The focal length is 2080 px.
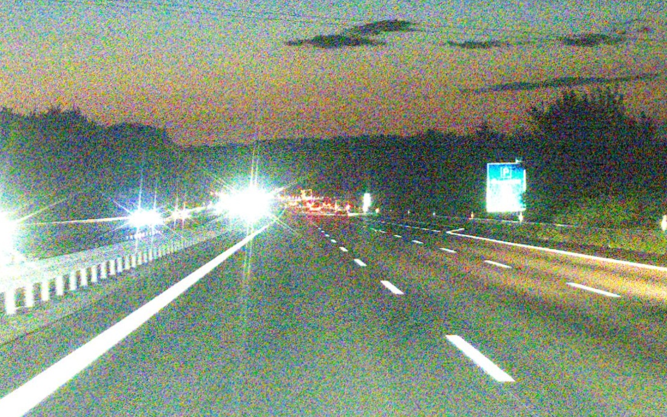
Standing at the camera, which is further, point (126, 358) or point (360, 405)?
point (126, 358)

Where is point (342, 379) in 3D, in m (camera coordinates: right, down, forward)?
(0.08, 1.48, 18.17)

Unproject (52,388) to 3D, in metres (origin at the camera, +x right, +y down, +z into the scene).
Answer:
(-2.28, 1.46, 16.87)

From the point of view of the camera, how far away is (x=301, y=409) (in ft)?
50.5

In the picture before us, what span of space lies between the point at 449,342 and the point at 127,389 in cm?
698

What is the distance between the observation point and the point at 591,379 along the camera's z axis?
18592mm

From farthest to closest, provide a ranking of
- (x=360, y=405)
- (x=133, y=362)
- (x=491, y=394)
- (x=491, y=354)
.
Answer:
(x=491, y=354), (x=133, y=362), (x=491, y=394), (x=360, y=405)

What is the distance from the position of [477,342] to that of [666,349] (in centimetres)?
209

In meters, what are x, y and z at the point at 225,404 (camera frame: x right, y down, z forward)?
(-0.82, 1.48, 15.79)

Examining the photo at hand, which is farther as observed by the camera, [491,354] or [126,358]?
[491,354]

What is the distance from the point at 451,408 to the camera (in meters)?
15.6

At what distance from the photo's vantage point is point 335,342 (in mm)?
22966

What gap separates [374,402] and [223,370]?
2978 millimetres

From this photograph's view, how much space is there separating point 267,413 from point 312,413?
328mm

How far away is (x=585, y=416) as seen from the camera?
15061 mm

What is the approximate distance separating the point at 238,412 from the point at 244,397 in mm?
1141

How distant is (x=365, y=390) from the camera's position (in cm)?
1705

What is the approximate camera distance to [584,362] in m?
20.4

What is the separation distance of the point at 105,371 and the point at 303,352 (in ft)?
10.9

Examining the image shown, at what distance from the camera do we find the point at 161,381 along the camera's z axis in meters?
18.0

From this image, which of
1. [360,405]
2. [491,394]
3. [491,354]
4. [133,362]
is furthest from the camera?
[491,354]

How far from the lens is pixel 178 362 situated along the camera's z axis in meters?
19.5
